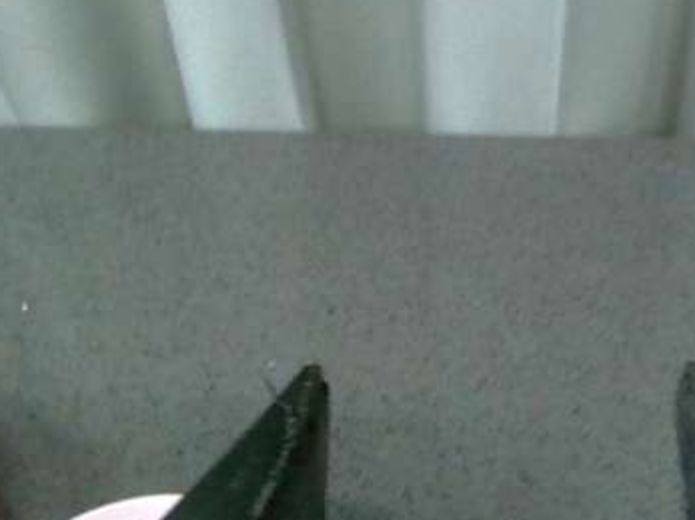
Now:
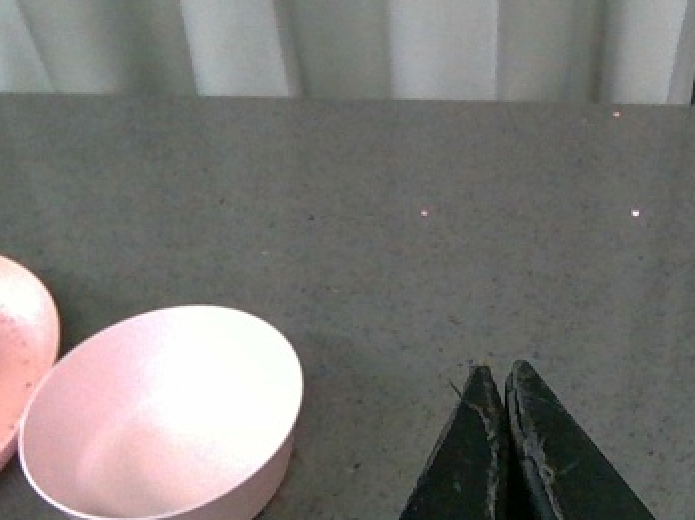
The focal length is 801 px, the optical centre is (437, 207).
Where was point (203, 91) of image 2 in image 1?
[197, 122]
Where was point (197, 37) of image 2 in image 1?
[188, 58]
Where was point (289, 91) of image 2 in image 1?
[302, 123]
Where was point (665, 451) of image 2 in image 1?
out of view
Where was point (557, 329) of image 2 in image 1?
[670, 493]
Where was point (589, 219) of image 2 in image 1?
[691, 310]
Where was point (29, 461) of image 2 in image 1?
out of view
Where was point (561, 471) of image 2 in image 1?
on the gripper
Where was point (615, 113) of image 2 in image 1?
out of view
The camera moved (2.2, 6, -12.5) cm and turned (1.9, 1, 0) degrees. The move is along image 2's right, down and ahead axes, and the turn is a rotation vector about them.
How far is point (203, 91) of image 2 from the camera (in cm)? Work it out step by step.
In image 1: (197, 122)
Lens distortion: small
With the camera's turn undone = (197, 122) rotated by (-1.9, -1, 0) degrees = (182, 148)
Disparity in y = 148 − 91 = 57 px
Pixels from centre = 148 − 207 = -59 px
Depth = (focal length × move down − pixels from centre × move ahead) / disparity = (801 × 6 − (-59) × (-12.5)) / 57 = (4806 − 737.5) / 57 = 4068.5 / 57 = 71.4 cm
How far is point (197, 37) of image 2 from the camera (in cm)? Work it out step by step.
In image 1: (188, 58)
Lens distortion: small
With the camera's turn undone = (188, 58) rotated by (-1.9, -1, 0) degrees = (174, 85)
Disparity in y = 85 − 37 = 48 px
Pixels from centre = 85 − 207 = -122 px
Depth = (focal length × move down − pixels from centre × move ahead) / disparity = (801 × 6 − (-122) × (-12.5)) / 48 = (4806 − 1525) / 48 = 3281 / 48 = 68.4 cm
